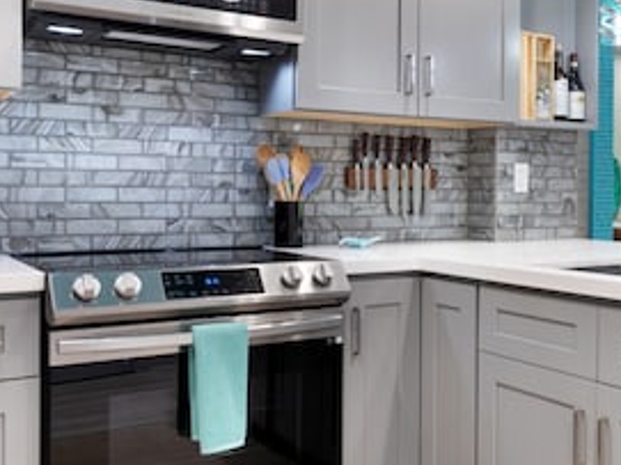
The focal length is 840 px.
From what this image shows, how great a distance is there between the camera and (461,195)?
3418 mm

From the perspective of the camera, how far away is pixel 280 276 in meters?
2.31

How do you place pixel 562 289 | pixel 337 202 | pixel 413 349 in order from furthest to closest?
pixel 337 202
pixel 413 349
pixel 562 289

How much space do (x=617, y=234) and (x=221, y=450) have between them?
91.1 inches

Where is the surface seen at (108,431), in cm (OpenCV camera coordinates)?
(-47, 48, 215)

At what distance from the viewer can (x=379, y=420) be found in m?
2.57

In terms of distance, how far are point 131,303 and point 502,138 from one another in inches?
68.7

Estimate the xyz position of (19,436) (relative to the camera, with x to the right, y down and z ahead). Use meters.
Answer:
(-0.67, 0.48, 2.12)

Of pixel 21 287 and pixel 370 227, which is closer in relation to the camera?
pixel 21 287

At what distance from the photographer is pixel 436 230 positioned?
3363 millimetres

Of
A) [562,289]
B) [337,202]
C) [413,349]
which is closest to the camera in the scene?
[562,289]

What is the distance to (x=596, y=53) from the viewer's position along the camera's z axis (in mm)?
3286

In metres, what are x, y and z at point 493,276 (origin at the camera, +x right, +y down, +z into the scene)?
(0.51, 0.12, 2.28)

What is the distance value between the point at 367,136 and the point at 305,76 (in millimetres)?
553

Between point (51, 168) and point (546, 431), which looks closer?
point (546, 431)

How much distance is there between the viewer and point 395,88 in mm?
2875

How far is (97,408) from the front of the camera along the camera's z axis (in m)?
2.14

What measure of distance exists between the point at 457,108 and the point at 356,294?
2.90ft

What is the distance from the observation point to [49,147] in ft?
8.83

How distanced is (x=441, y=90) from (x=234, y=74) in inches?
28.5

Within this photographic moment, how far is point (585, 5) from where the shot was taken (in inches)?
132

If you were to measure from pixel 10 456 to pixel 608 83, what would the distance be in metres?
2.67
